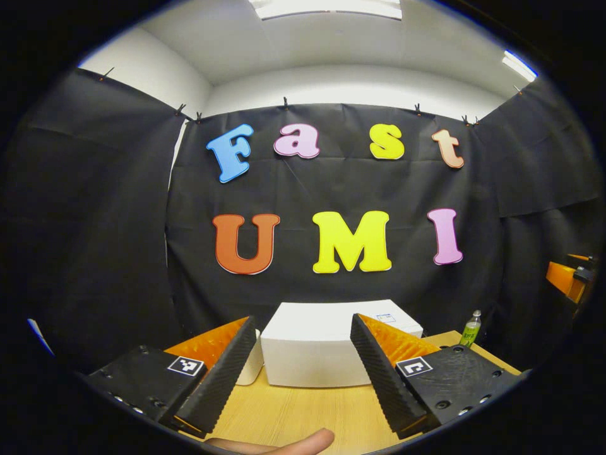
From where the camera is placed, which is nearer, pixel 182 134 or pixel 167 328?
pixel 167 328

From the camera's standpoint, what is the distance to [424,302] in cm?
72.9

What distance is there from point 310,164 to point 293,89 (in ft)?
2.292

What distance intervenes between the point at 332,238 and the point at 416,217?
15.52 inches

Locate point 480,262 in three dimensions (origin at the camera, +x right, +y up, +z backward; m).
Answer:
(0.871, -0.193, -0.693)

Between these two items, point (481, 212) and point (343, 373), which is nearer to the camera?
point (343, 373)

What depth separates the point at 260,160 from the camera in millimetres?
889

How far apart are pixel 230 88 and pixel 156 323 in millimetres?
1719

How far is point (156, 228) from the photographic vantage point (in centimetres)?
72.4

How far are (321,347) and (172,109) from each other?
4.261 ft

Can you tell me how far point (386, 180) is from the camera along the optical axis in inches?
32.98

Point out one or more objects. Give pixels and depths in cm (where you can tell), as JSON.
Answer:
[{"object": "small white appliance", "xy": [250, 366], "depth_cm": 41.0}, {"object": "green bottle", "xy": [470, 328]}, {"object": "wooden tabletop", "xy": [297, 413]}, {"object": "white microwave oven", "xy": [322, 347], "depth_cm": 36.7}]

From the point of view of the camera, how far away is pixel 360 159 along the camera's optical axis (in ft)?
2.843

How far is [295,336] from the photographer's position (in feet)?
1.282

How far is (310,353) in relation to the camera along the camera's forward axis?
368 mm

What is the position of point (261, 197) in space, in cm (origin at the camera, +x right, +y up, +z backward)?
(-18.2, 15.0, -86.7)

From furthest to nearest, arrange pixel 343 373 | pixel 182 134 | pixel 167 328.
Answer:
pixel 182 134 > pixel 167 328 > pixel 343 373

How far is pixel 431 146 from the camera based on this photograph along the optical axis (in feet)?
2.727
